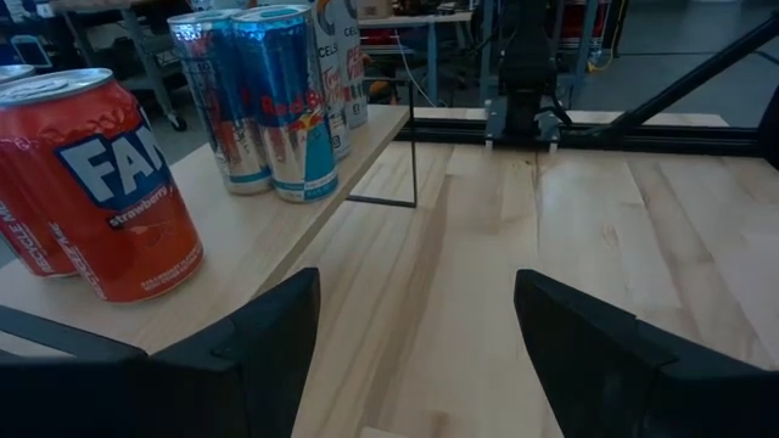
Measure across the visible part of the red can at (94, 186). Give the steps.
Physical size ≈ 12.3 cm
Opposite edges: (44, 75), (144, 297)
Size in pixels = √((144 − 44)² + (297 − 75)²) = 243 px
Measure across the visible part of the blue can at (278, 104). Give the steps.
Physical size ≈ 5.2 cm
Opposite edges: (251, 109), (323, 98)
Size in pixels = √((323 − 251)² + (109 − 98)²) = 73 px
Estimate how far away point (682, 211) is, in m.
0.510
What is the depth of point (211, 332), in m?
0.067
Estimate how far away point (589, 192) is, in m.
0.563
